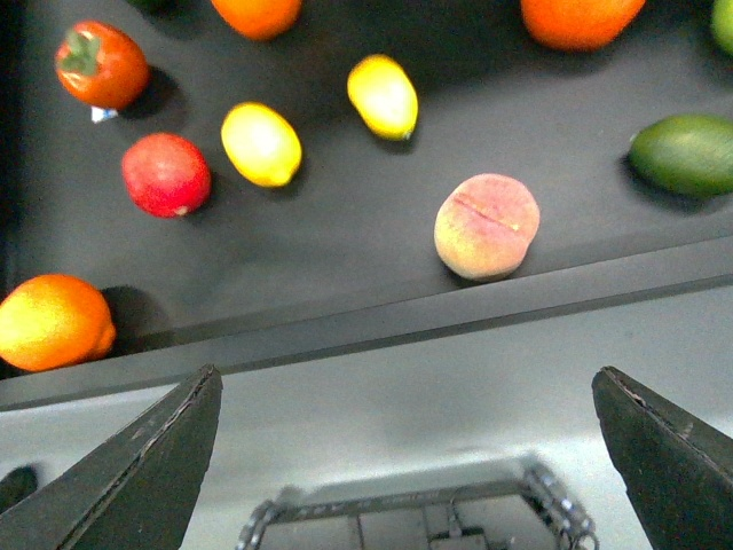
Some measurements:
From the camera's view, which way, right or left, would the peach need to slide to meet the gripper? Left
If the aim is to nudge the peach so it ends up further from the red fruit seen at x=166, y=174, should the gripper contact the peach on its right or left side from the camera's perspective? Left
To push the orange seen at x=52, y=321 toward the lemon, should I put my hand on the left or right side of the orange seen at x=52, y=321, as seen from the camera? Left
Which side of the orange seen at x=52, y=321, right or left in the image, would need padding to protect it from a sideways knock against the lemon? Right
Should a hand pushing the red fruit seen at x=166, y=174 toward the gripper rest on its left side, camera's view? Yes
